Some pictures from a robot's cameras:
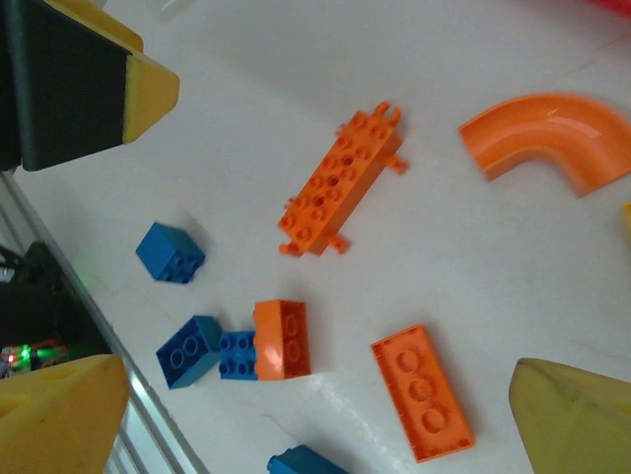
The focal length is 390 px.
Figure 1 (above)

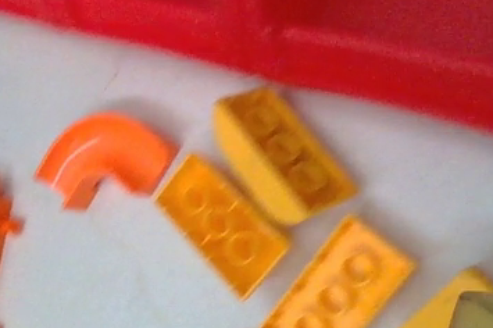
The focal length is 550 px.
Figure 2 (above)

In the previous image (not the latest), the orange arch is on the right.
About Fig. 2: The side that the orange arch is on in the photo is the left.
